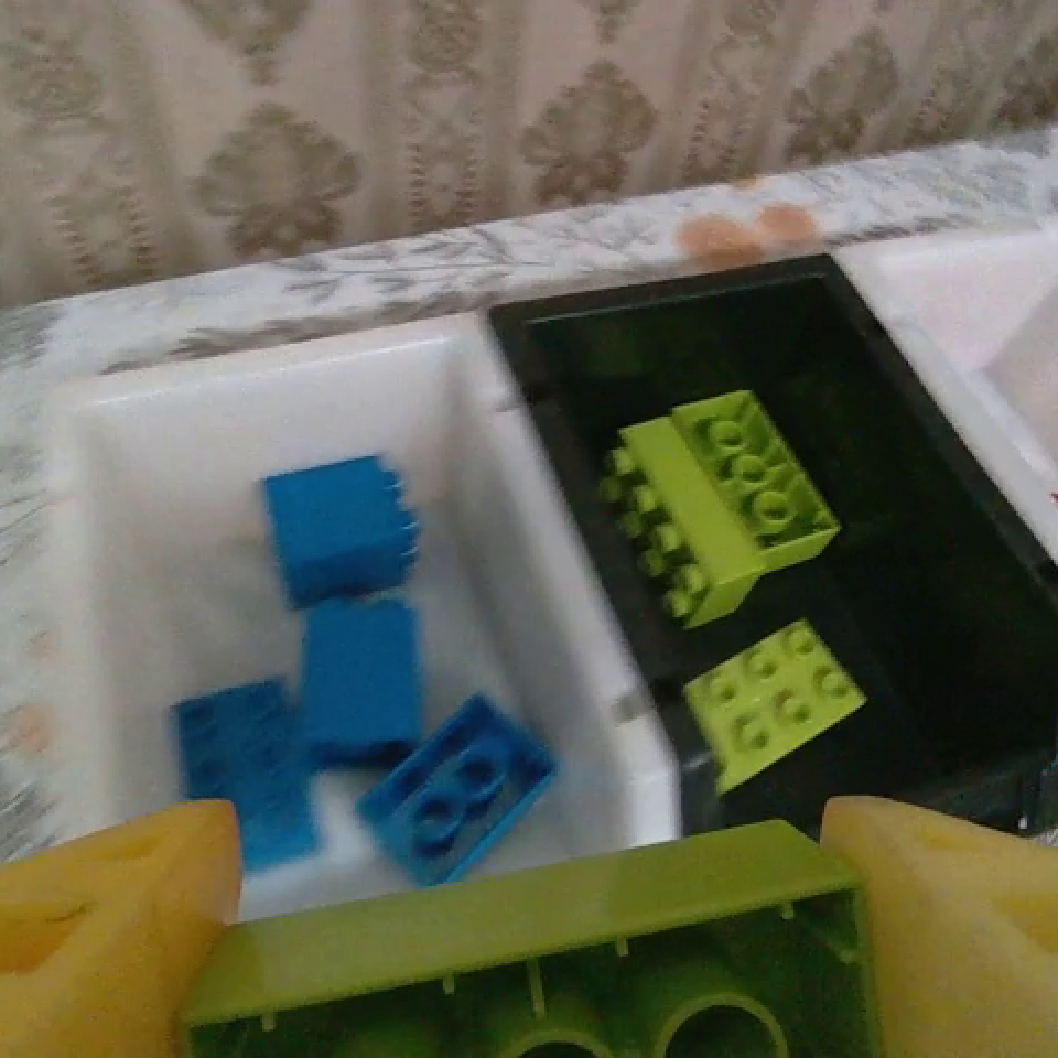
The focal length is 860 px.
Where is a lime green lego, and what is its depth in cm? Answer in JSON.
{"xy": [781, 693], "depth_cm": 25.8}
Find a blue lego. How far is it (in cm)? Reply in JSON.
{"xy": [441, 810], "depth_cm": 23.1}
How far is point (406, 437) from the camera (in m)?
0.271
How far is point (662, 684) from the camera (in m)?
0.194
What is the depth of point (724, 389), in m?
0.310
